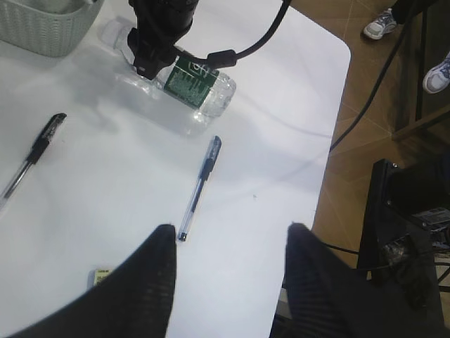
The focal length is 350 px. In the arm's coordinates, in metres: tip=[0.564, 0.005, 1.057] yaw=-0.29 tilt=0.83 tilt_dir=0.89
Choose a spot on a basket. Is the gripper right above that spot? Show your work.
Basket: pixel (46, 33)
Going straight down, the gripper lands at: (121, 279)
Error right in the image ≈ -0.115 m
Error up in the image ≈ 0.246 m
Image right, in the arm's axes = (cos(yaw), sin(yaw)) = (cos(-0.29), sin(-0.29)) = (0.958, -0.286)
Image up, in the arm's axes = (-sin(yaw), cos(yaw)) = (0.286, 0.958)
Move = error right * image right + error up * image up = -0.115 * (0.958, -0.286) + 0.246 * (0.286, 0.958) = (-0.040, 0.269) m
New position = tip + move = (0.564, 0.005) + (-0.040, 0.269) = (0.524, 0.274) m
Distance to move = sqrt((-0.040)^2 + 0.269^2) = 0.272 m
Lined up (within 0.02 m)? 0.272 >= 0.02, so no
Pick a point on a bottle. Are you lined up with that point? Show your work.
Bottle: pixel (204, 88)
Going straight down, the gripper lands at: (121, 279)
Error right in the image ≈ 0.072 m
Error up in the image ≈ 0.237 m
Image right, in the arm's axes = (cos(yaw), sin(yaw)) = (cos(-0.29), sin(-0.29)) = (0.958, -0.286)
Image up, in the arm's axes = (-sin(yaw), cos(yaw)) = (0.286, 0.958)
Move = error right * image right + error up * image up = 0.072 * (0.958, -0.286) + 0.237 * (0.286, 0.958) = (0.137, 0.206) m
New position = tip + move = (0.564, 0.005) + (0.137, 0.206) = (0.701, 0.211) m
Distance to move = sqrt(0.137^2 + 0.206^2) = 0.247 m
Lined up (within 0.02 m)? 0.247 >= 0.02, so no
